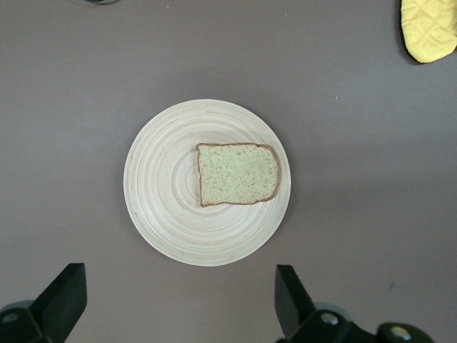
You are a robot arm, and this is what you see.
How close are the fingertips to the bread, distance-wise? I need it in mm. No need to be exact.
424 millimetres
